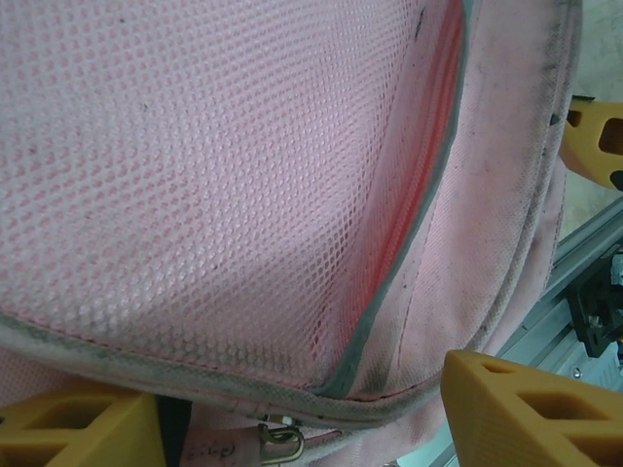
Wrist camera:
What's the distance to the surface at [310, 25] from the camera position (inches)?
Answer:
In this image, the depth of the surface at [310, 25] is roughly 3.3 in.
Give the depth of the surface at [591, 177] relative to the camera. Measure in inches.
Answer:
The camera sees the surface at [591, 177] at a depth of 5.0 in.
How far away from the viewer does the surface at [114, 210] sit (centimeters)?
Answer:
In this image, the depth of the surface at [114, 210] is roughly 6.4 cm.
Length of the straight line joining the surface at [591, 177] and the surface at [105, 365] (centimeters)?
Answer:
The surface at [591, 177] and the surface at [105, 365] are 15.0 cm apart.
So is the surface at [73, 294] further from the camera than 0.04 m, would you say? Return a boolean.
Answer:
True
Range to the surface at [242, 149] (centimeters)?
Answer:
Looking through the camera, the surface at [242, 149] is about 7.6 cm away.
